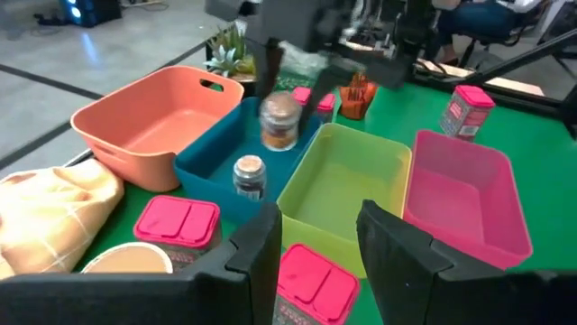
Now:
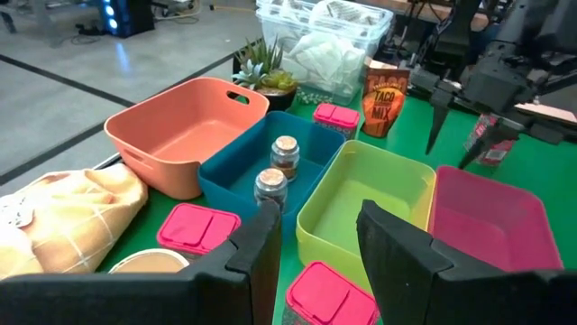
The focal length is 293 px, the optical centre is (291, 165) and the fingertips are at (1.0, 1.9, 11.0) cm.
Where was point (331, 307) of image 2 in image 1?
[312, 286]
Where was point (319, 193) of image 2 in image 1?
[298, 177]
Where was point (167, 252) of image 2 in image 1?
[144, 245]
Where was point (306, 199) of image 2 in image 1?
[286, 184]
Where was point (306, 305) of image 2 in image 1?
[288, 287]
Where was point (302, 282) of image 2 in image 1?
[284, 265]
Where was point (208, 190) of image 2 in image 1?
[186, 180]
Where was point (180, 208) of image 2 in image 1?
[157, 200]
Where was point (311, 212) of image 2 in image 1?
[291, 197]
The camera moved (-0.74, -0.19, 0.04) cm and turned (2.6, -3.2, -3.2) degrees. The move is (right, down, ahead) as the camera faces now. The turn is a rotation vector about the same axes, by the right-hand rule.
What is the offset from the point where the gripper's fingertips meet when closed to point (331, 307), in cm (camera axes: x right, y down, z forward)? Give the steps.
In image 1: (312, 286)
Lens distortion: small
With the camera's turn undone = (312, 286) rotated by (-2.6, 3.2, 3.2) degrees = (322, 304)
Shift in x = 322 - 331 = -9 px, too small to triangulate
Estimated depth ≈ 23.0 cm
Right of the camera = (x - centre x) * depth / focal length = (331 - 291) * 23.0 / 293 = 3.1 cm
Down from the camera = (y - centre y) * depth / focal length = (307 - 165) * 23.0 / 293 = 11.1 cm
From the fingertips = (right, down, depth) - fingertips = (3.1, 11.1, 23.0) - (1.0, 1.9, 11.0) = (2.1, 9.2, 12.0) cm
If I closed now, would that point be between the fingertips? no
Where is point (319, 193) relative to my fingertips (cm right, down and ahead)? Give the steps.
In image 1: (298, 177)
Lens distortion: small
With the camera's turn undone = (298, 177) rotated by (-2.6, 3.2, 3.2) degrees = (313, 191)
Shift in x = 313 - 319 = -6 px, too small to triangulate
Estimated depth ≈ 36.1 cm
Right of the camera = (x - centre x) * depth / focal length = (319 - 291) * 36.1 / 293 = 3.4 cm
Down from the camera = (y - centre y) * depth / focal length = (193 - 165) * 36.1 / 293 = 3.4 cm
From the fingertips = (right, down, depth) - fingertips = (3.4, 3.4, 36.1) - (1.0, 1.9, 11.0) = (2.4, 1.5, 25.1) cm
If I closed now, would that point be between the fingertips? no
